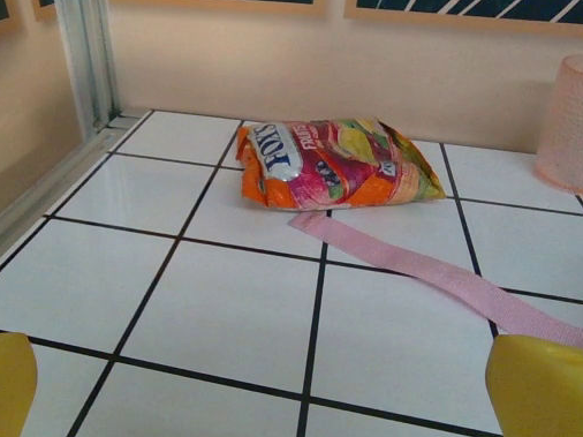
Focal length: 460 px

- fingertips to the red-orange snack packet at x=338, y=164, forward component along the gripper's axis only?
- 24.5 centimetres
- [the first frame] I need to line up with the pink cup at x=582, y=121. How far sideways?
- 24.8 centimetres right
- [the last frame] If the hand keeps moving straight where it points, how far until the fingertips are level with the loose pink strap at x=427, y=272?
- 17.0 centimetres
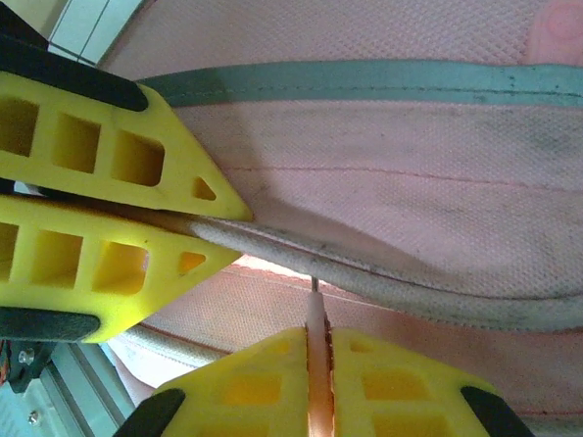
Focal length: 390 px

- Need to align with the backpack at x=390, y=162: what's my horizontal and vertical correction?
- 1.6 centimetres right; 4.1 centimetres up
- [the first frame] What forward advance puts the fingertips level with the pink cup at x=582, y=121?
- 26.3 centimetres
